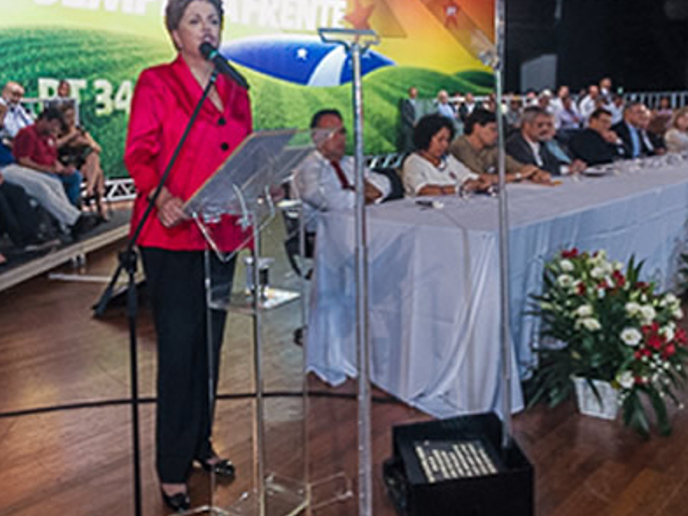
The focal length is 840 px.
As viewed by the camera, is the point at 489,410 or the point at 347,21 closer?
the point at 489,410

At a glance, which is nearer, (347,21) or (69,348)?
(69,348)

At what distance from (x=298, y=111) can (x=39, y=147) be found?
6537 millimetres

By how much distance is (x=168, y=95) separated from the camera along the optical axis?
207cm

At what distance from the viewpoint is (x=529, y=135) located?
5.51 metres

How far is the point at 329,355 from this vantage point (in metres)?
3.54

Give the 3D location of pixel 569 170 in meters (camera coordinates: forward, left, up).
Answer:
(5.17, -1.31, 0.51)

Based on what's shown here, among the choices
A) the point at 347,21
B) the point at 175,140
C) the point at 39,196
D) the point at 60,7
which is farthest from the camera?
the point at 347,21

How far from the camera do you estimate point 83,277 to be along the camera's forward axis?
575 cm

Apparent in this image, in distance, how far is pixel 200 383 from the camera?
7.46ft

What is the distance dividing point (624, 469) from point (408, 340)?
2.77 ft

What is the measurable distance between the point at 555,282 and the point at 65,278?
3.60 metres

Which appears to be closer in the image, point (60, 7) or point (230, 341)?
point (230, 341)

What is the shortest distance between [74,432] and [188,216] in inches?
53.3

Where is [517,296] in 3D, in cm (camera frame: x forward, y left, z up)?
(325, -63, -14)

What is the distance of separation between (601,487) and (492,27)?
14.3 meters

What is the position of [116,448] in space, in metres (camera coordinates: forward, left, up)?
(2.78, 0.77, -0.64)

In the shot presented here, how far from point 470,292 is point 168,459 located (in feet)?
3.99

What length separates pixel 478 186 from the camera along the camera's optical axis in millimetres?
4101

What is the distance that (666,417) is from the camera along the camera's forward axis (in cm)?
307

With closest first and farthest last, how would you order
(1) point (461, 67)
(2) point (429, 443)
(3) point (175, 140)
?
(3) point (175, 140)
(2) point (429, 443)
(1) point (461, 67)

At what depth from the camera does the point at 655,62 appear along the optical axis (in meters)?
17.4

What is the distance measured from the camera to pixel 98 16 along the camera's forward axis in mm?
8984
